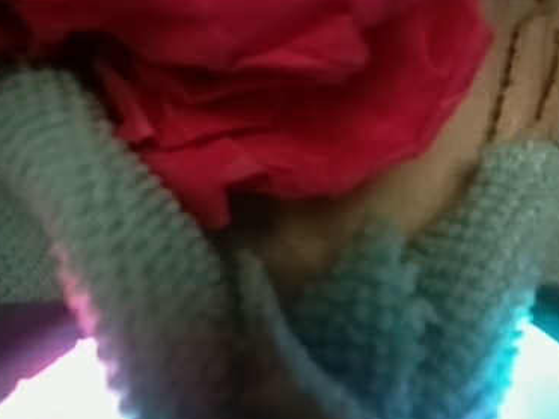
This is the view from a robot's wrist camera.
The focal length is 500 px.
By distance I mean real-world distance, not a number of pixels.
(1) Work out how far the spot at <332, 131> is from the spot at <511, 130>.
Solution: 3.5 centimetres.
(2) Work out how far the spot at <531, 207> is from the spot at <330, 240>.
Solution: 3.0 centimetres.
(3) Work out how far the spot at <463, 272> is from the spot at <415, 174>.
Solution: 1.8 centimetres.
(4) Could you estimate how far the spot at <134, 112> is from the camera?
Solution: 6.3 centimetres.
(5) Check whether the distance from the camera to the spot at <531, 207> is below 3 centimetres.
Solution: No.
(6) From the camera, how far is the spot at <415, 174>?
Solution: 8.1 centimetres.
